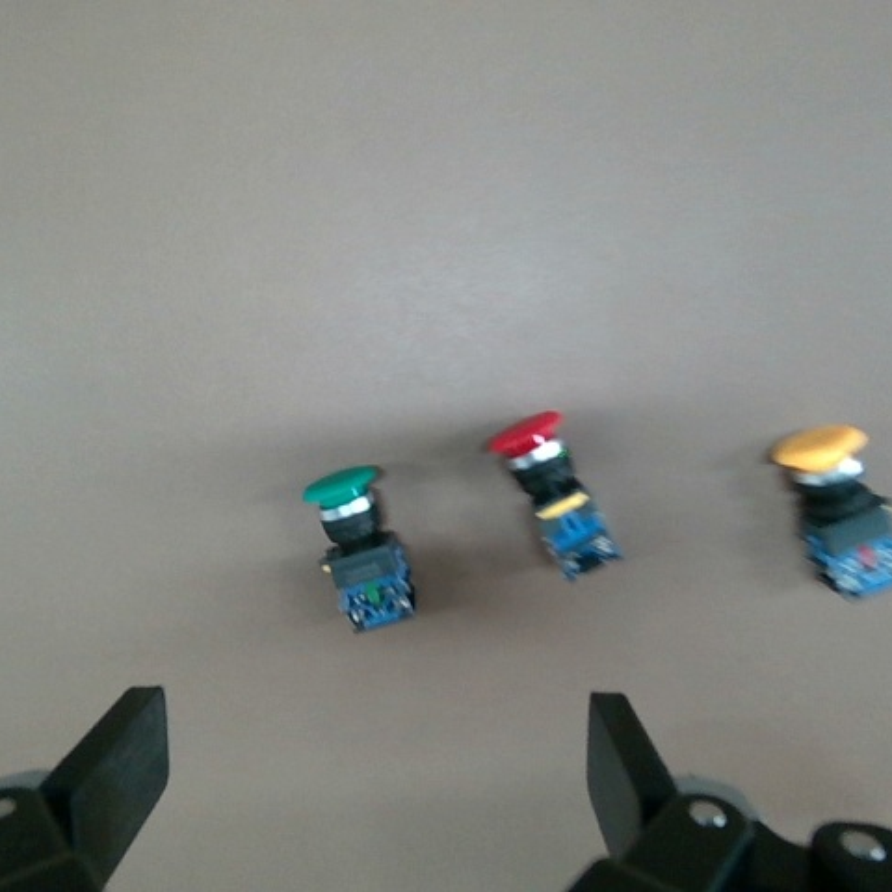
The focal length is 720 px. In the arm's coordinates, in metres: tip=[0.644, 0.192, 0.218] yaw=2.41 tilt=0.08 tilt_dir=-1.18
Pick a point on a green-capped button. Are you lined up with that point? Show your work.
Green-capped button: at (335, 491)
Spot straight below the gripper: (436, 526)
Gap right in the picture ≈ -0.048 m
Gap up in the picture ≈ 0.023 m
Picture right, in the arm's axes = (cos(yaw), sin(yaw)) = (cos(2.41), sin(2.41)) = (-0.744, 0.668)
Picture up, in the arm's axes = (-sin(yaw), cos(yaw)) = (-0.668, -0.744)
Move = gap right × picture right + gap up × picture up = -0.048 × (-0.744, 0.668) + 0.023 × (-0.668, -0.744) = (0.020, -0.049) m
New position = tip + move = (0.644, 0.192) + (0.020, -0.049) = (0.664, 0.143) m
Distance to move = √(0.020² + (-0.049)²) = 0.053 m
Lined up (within 0.02 m)? 0.053 ≥ 0.02, so no
